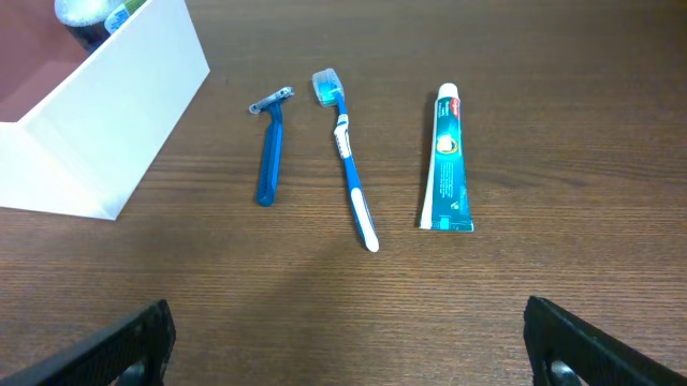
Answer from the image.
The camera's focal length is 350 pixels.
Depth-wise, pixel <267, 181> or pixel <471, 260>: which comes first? pixel <471, 260>
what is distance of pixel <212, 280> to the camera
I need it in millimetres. approx. 229 millimetres
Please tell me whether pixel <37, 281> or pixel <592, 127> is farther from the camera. pixel <592, 127>
